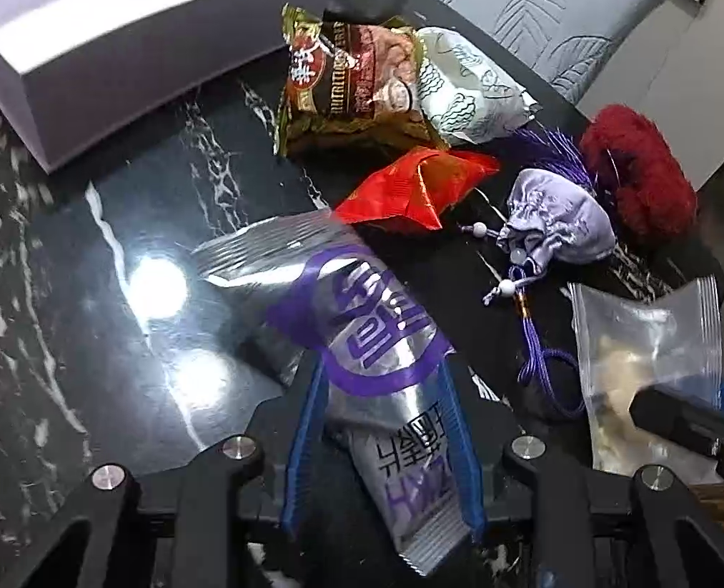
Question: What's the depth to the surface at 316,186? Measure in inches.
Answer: 8.0 in

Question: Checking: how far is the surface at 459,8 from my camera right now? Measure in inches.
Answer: 17.8 in

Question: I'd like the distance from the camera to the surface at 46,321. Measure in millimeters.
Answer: 139 mm

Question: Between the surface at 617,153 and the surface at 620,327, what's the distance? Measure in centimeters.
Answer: 13.6 cm

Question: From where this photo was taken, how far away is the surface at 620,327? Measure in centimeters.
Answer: 15.7 cm

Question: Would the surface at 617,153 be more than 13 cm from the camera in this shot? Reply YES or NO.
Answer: YES

